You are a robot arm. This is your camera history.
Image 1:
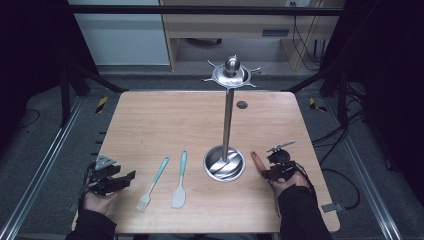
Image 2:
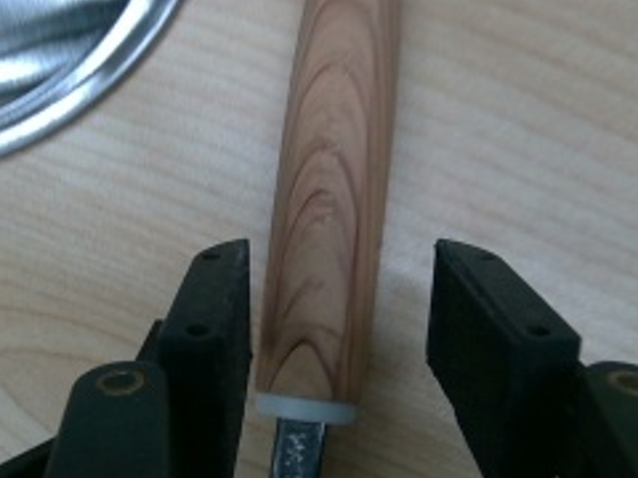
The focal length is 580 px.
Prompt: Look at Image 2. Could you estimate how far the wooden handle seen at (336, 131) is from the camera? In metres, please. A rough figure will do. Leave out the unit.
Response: 0.11

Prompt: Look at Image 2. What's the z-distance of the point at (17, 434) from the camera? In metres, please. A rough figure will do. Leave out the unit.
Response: 0.13

